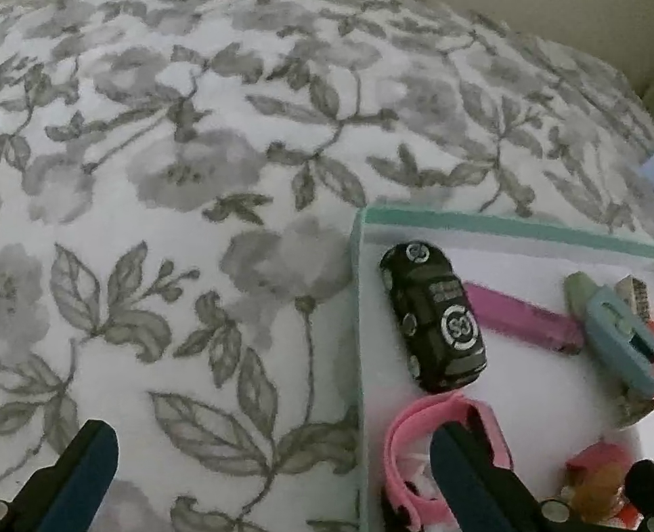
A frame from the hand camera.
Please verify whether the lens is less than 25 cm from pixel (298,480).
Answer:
Yep.
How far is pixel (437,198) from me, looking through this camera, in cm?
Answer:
24.1 cm.
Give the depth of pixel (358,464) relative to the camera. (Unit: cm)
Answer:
16.6 cm.
